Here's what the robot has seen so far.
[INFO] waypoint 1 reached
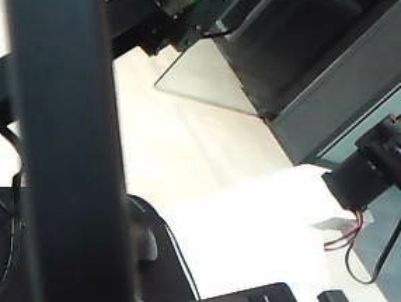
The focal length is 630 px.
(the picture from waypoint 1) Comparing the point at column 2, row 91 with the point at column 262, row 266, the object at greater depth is the point at column 262, row 266.
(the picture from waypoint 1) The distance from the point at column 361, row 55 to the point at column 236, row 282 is 272.0 centimetres.
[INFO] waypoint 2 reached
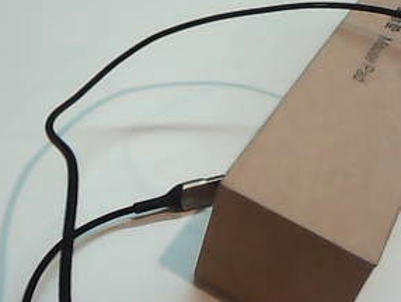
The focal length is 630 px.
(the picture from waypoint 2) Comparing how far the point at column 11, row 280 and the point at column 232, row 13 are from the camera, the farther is the point at column 232, row 13.
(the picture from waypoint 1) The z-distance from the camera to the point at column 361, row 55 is 323.8 centimetres.
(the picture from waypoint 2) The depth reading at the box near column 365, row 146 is 28.4 centimetres.
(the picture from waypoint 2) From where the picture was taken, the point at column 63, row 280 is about 29.2 centimetres away.
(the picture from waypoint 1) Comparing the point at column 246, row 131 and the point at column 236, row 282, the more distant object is the point at column 246, row 131.
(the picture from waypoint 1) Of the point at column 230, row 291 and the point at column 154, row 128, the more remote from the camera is the point at column 154, row 128.
